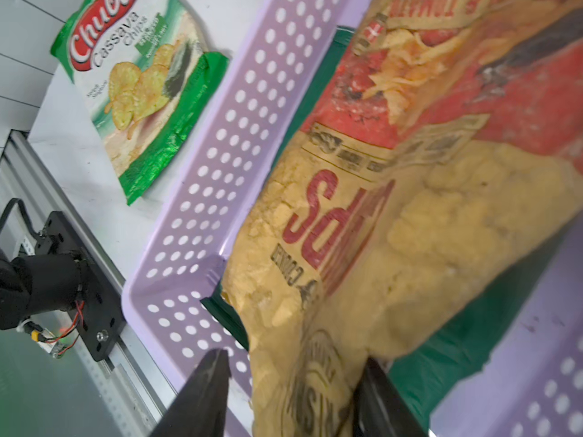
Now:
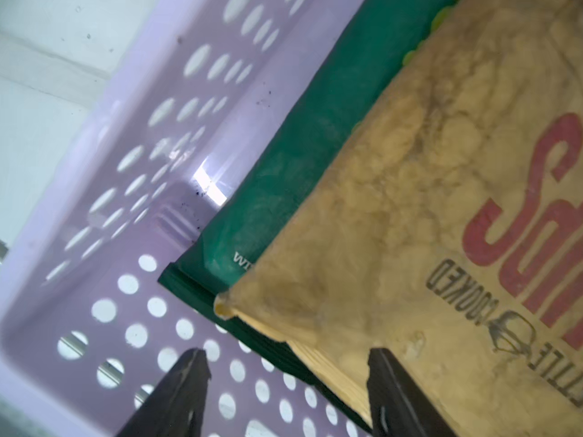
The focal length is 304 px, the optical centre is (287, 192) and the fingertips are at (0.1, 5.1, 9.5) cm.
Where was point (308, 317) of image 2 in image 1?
[238, 294]
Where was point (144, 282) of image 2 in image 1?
[191, 300]
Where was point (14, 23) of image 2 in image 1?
[162, 197]
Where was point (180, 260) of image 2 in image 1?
[212, 294]
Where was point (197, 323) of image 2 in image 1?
[211, 323]
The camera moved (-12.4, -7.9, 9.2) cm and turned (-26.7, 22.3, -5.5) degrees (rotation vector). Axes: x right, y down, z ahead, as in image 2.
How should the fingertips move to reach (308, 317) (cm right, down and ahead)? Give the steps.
In image 1: (238, 294)
Lens distortion: small
Without the rotation = (238, 294) rotated by (26.7, -22.3, 5.5) degrees = (101, 139)
Disparity in x = 101 − 308 = -207 px
Pixels from centre = 101 − 287 = -186 px
Depth = (focal length × move right − pixels from centre × move ahead) ÷ disparity = (304 × (-12.4) − (-186) × 9.2) ÷ (-207) = (-3769.6 − (-1711.2)) ÷ (-207) = -2058.4 ÷ (-207) = 9.9 cm
Right of the camera ≈ 0.7 cm
Down from the camera ≈ 3.9 cm
From the fingertips = (right, down, depth) − fingertips = (0.7, 3.9, 9.9) − (0.1, 5.1, 9.5) = (0.6, -1.2, 0.4) cm
If I closed now, would that point be between the fingertips? maybe
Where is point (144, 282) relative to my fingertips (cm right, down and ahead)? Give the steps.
In image 1: (191, 300)
Lens distortion: small
Without the rotation = (191, 300) rotated by (26.7, -22.3, 5.5) degrees = (37, 142)
Disparity in y = 142 − 282 = -140 px
Pixels from centre = 142 − 192 = -50 px
Depth = (focal length × move down − pixels from centre × move ahead) ÷ disparity = (304 × (-7.9) − (-50) × 9.2) ÷ (-140) = (-2401.6 − (-460)) ÷ (-140) = -1941.6 ÷ (-140) = 13.9 cm
Right of the camera ≈ -6.5 cm
Down from the camera ≈ 3.9 cm
From the fingertips = (right, down, depth) − fingertips = (-6.5, 3.9, 13.9) − (0.1, 5.1, 9.5) = (-6.6, -1.2, 4.4) cm
If I closed now, would that point be between the fingertips? no
